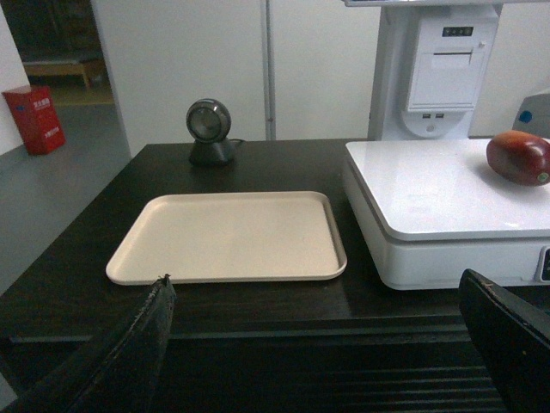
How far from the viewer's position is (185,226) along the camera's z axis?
528mm

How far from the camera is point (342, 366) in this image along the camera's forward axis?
0.389 metres

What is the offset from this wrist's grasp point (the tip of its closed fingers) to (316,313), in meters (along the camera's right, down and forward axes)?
(0.027, 0.087, 0.277)

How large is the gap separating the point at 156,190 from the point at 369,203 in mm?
408

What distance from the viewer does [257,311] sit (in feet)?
1.253

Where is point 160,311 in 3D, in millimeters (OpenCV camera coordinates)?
(-32, 26, 90)

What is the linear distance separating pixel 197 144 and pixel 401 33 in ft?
1.448

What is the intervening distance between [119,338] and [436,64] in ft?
2.056

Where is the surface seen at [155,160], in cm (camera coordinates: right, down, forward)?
(-29.0, -11.8, 77.5)

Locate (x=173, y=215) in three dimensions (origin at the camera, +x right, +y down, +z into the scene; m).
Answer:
(-0.179, 0.004, 0.558)

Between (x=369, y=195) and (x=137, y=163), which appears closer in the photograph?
(x=369, y=195)

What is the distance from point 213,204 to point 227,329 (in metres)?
0.268

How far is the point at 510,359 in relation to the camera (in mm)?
80

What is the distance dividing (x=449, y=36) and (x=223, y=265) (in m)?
0.496

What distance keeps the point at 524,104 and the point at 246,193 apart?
1.852 ft

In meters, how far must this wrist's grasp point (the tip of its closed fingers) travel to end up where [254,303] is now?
0.305

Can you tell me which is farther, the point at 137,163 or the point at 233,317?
the point at 137,163

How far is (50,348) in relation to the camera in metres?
0.368

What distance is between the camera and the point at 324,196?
1.892 feet

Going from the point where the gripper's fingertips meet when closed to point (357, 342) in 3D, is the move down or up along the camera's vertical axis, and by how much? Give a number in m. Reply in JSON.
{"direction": "down", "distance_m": 0.119}

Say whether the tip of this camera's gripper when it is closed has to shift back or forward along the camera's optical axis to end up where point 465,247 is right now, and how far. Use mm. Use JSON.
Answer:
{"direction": "forward", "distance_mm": 253}

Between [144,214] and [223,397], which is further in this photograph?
[144,214]

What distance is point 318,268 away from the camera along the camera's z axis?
1.421ft

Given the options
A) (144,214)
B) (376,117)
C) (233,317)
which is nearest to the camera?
(233,317)

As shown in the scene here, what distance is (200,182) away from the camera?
672 millimetres

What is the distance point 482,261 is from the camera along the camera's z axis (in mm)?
359

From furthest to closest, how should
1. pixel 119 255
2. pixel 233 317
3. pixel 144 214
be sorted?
pixel 144 214, pixel 119 255, pixel 233 317
